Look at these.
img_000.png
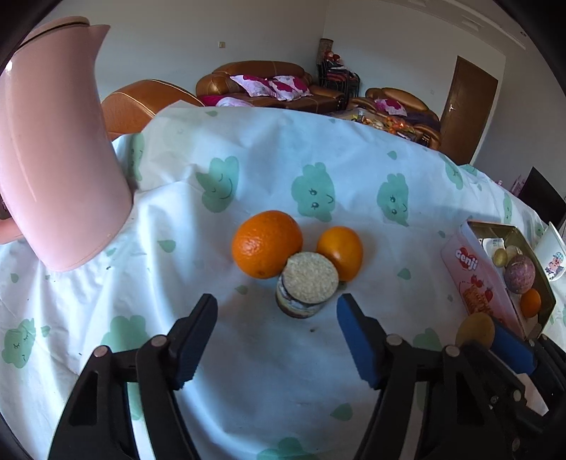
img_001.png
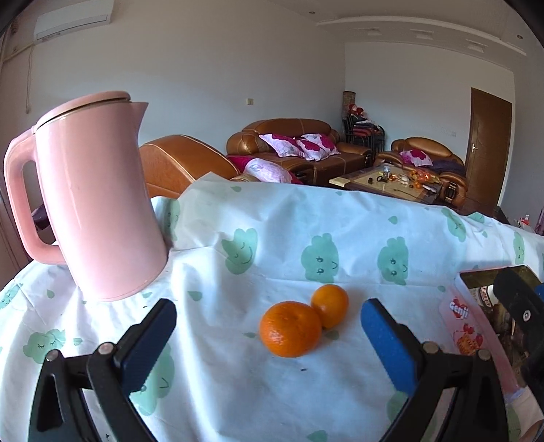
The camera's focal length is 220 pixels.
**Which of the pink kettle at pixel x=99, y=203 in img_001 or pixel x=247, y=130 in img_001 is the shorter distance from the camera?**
Measured from the camera, the closer of the pink kettle at pixel x=99, y=203 in img_001 and pixel x=247, y=130 in img_001 is the pink kettle at pixel x=99, y=203 in img_001.

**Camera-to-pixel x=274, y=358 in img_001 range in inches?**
Pixel x=274, y=358 in img_001 appears at a camera distance of 6.0 inches.

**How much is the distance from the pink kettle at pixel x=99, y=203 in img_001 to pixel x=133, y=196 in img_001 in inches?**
The distance from the pink kettle at pixel x=99, y=203 in img_001 to pixel x=133, y=196 in img_001 is 1.6 inches.

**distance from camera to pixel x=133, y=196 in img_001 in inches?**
Relative to the camera, pixel x=133, y=196 in img_001 sits at a depth of 8.0 inches.

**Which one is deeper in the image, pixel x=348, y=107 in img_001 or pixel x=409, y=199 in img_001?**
Between pixel x=348, y=107 in img_001 and pixel x=409, y=199 in img_001, the one that lies farther from the camera is pixel x=348, y=107 in img_001.

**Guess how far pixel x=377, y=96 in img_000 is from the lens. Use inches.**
The distance from the camera to pixel x=377, y=96 in img_000 is 109.7 inches.

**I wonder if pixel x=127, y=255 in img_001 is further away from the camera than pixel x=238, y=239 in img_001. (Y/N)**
N.

